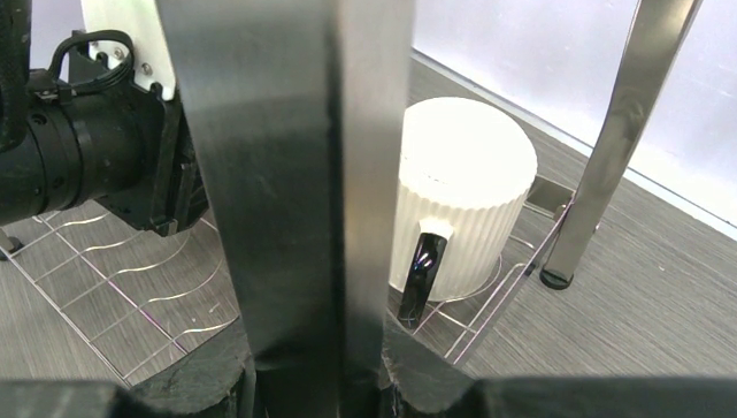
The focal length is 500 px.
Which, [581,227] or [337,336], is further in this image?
[581,227]

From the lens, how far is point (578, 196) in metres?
0.311

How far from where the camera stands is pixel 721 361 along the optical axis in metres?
0.342

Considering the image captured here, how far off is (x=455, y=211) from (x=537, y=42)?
345 mm

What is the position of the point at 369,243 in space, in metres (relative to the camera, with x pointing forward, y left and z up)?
(0.067, 0.000, -0.005)

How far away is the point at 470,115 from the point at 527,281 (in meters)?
0.158

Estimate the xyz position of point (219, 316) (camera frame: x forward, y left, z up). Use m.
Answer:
(0.363, 0.113, -0.081)

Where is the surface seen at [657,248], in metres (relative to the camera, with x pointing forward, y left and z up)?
(0.415, -0.231, -0.032)

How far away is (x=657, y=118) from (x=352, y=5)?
0.489 m

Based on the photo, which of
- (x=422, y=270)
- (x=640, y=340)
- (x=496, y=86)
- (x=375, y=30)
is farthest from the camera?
(x=496, y=86)

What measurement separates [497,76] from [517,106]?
0.045m

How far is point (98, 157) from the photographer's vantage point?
8.86 inches

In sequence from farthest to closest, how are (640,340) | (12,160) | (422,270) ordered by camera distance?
(640,340) → (422,270) → (12,160)

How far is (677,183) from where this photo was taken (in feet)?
1.534

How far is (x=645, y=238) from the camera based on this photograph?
16.62 inches

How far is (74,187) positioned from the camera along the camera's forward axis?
219 millimetres

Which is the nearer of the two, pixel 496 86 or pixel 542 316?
pixel 542 316

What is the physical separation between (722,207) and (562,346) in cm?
21.6

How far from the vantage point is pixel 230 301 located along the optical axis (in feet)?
1.223

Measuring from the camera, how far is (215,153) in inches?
2.35

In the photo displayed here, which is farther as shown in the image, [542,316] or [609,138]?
[542,316]

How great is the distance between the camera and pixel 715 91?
0.418 m

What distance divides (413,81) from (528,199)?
0.232 meters
